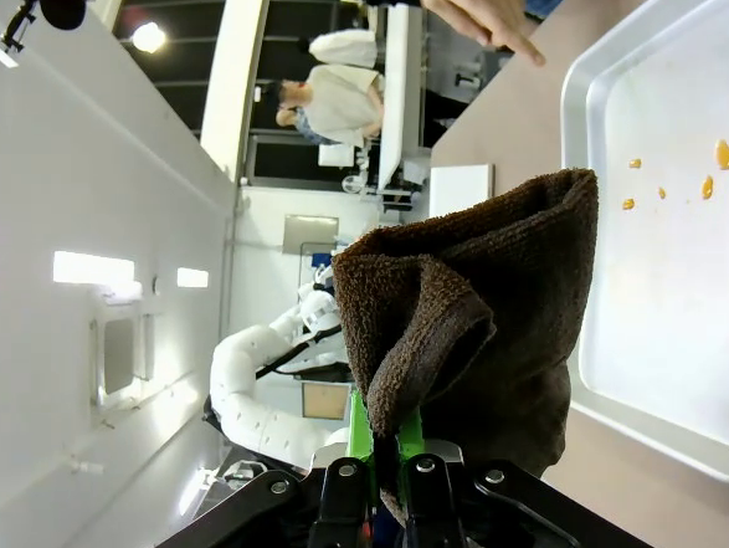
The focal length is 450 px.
Input: How much extra distance from the camera does point <327, 413> have compared with the dark brown towelling cloth near <479, 324>? (Unit: m) Number only.
Output: 3.23
Input: What's the distance from my viewpoint to point <117, 403>? (Unit: m) Number only.
Output: 2.88
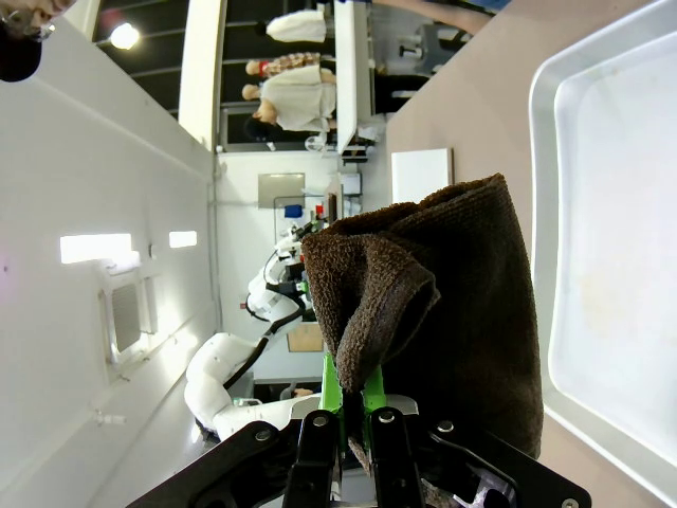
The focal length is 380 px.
Input: How much extra distance from the camera does point <67, 427> have compared with the tray near <540, 212>? (Unit: m) Number only.
Output: 1.46
Input: What's the distance from my viewpoint to point <47, 181>? (Unit: m) Number only.
Output: 1.85
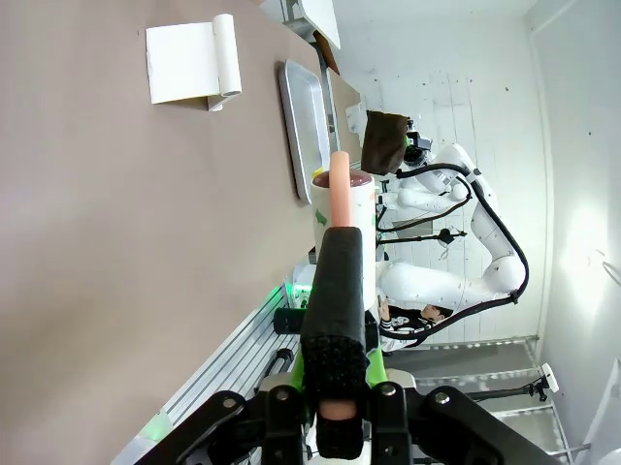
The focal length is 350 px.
Input: How much extra distance from the camera does point <468, 263> have compared with the table near <97, 243>? (Unit: m) Number only.
Output: 3.35
Input: What's the distance from my viewpoint to point <409, 140>? (Unit: m) Number only.
Output: 0.91
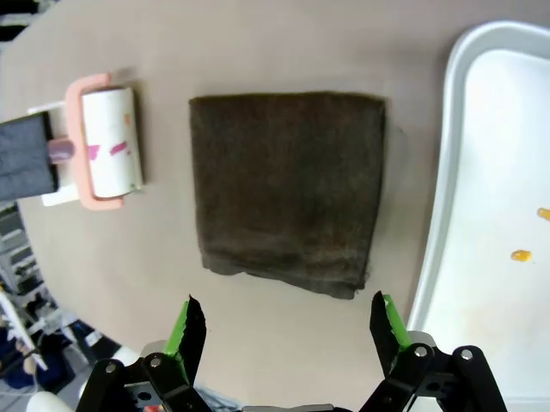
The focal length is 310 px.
Input: How much extra distance from the camera does the cloth near <289, 189> have compared with point <525, 151>? (Unit: m) Number only.
Output: 0.08
Input: What's the distance from my viewpoint to point <467, 370>? (Unit: m) Number only.
Output: 0.07
